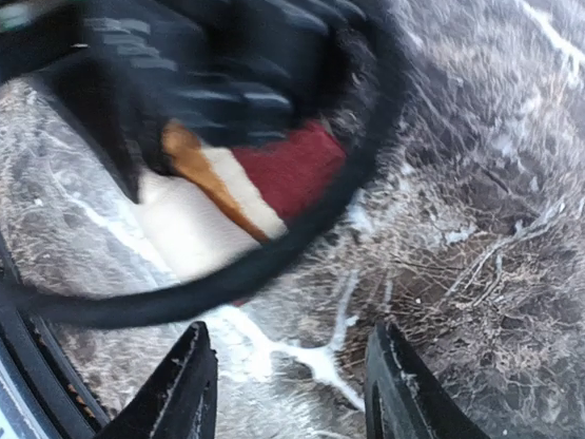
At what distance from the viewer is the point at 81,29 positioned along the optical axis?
0.264 feet

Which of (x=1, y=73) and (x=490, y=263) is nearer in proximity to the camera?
(x=1, y=73)

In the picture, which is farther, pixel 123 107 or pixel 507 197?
pixel 507 197

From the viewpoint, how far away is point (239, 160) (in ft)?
0.501

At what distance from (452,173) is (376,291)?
0.208ft

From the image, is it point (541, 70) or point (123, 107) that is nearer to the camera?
point (123, 107)

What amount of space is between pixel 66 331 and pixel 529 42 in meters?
0.305

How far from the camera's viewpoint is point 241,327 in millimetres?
157

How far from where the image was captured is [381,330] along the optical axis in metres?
0.072

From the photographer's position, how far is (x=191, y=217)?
14.2 cm

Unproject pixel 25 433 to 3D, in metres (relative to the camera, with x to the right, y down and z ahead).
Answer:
(-0.174, 0.140, 0.163)

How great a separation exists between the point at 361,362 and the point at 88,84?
5.88 inches

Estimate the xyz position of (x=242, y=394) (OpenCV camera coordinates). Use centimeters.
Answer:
(-2.3, 8.1, 15.4)

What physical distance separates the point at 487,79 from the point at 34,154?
0.267 m

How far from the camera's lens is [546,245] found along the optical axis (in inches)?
5.59

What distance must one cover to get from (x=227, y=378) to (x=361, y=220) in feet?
0.312

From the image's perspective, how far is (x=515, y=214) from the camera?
0.146m

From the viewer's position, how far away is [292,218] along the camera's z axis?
0.498ft

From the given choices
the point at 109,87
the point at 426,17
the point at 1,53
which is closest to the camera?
the point at 1,53

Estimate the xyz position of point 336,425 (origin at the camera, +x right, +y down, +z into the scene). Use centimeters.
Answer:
(2.0, 9.4, 14.6)

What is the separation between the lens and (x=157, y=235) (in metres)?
0.144

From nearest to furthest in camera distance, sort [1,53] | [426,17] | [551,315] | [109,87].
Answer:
1. [1,53]
2. [109,87]
3. [551,315]
4. [426,17]

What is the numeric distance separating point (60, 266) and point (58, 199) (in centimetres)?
3.9
